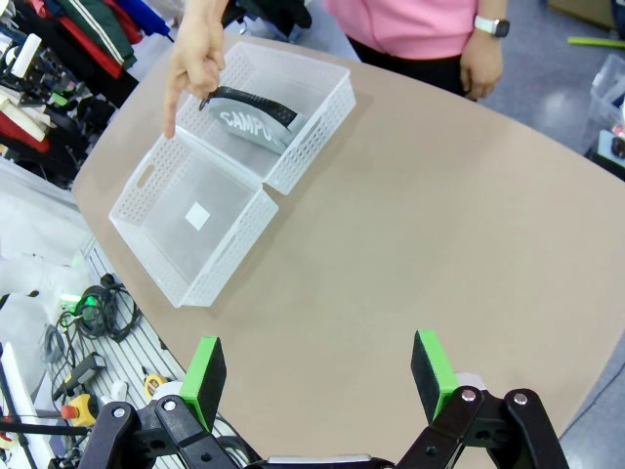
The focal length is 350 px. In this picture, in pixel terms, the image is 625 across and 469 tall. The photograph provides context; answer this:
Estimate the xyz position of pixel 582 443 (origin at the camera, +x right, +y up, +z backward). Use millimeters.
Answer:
(947, -707, -832)

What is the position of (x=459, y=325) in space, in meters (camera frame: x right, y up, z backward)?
(0.175, -0.100, -0.391)

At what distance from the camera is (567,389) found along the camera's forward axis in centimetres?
31.2

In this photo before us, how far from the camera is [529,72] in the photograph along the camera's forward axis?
1.359 metres

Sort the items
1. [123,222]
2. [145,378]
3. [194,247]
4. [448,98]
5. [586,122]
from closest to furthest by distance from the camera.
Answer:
1. [448,98]
2. [194,247]
3. [123,222]
4. [145,378]
5. [586,122]

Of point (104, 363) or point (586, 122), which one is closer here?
point (104, 363)

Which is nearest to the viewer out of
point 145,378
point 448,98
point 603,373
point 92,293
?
point 448,98

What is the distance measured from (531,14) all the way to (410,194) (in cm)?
193.2

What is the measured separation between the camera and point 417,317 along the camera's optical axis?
0.414 m

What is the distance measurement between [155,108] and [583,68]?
1875 millimetres

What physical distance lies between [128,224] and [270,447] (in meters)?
0.479

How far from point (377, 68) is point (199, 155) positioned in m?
0.369

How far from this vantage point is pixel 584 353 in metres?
0.316

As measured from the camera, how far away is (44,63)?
18.97 inches

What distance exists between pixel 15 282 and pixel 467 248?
39.55 inches

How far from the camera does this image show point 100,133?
2.903 metres

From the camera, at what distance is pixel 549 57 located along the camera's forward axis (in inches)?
52.53

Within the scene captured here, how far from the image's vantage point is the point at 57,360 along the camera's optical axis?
87.9 cm

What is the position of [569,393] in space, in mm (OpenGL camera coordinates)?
(300, -177, -310)

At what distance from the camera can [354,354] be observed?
1.413 feet

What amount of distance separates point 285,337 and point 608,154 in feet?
3.309

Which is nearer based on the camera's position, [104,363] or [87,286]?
[104,363]

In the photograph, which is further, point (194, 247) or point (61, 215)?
point (61, 215)
